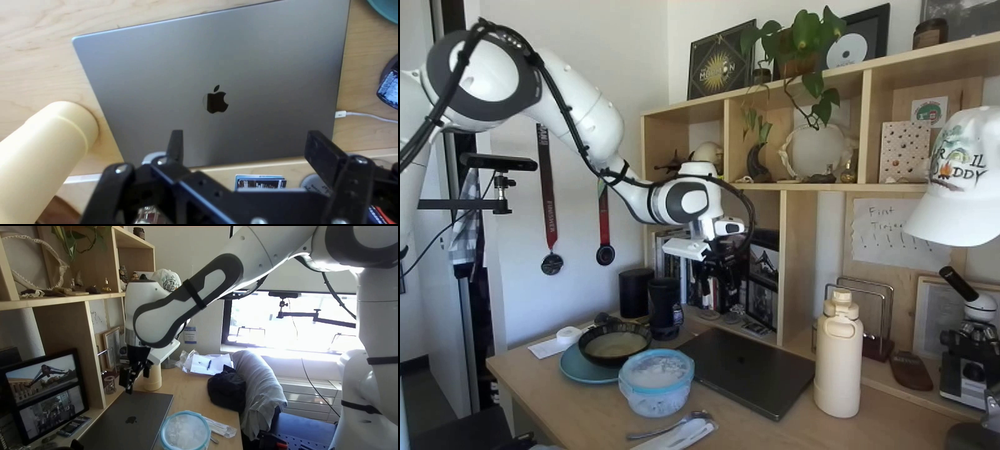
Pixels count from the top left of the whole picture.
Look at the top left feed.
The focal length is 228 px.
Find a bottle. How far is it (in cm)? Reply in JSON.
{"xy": [59, 146], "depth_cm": 29.2}
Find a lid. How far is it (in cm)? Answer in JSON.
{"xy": [264, 56], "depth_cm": 30.7}
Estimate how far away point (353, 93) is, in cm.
34.2
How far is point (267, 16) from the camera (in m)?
0.281
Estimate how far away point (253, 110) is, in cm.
34.9
